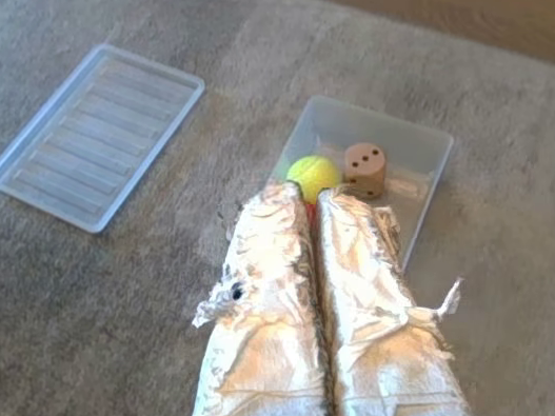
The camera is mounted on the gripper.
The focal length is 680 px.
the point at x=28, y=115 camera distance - 37.5 inches
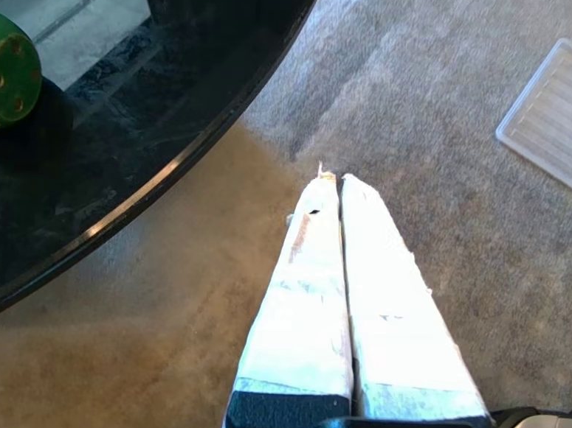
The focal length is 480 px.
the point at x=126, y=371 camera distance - 25.6 inches
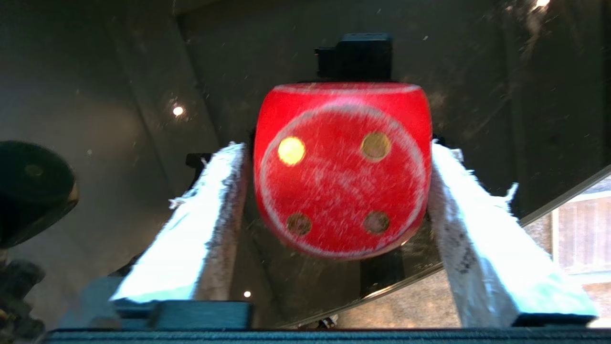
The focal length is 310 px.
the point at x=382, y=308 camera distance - 27.3 inches
